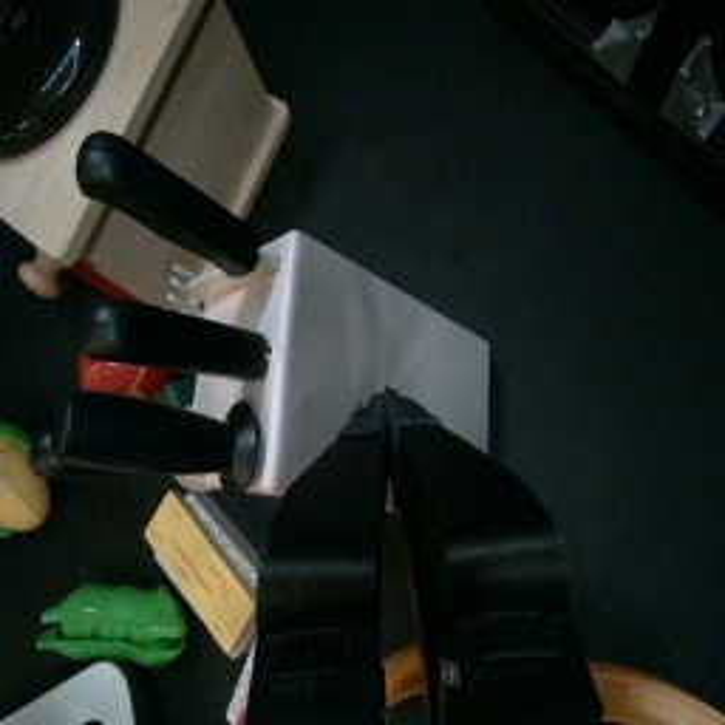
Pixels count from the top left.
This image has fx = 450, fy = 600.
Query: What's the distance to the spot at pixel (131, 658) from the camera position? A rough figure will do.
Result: about 25 cm
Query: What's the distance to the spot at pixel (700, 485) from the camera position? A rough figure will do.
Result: about 22 cm
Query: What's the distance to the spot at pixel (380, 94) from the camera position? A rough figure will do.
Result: about 32 cm
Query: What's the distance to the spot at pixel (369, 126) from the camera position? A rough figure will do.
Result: about 31 cm
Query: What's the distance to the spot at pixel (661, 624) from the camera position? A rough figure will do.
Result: about 21 cm
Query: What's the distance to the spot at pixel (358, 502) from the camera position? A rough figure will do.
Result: about 8 cm
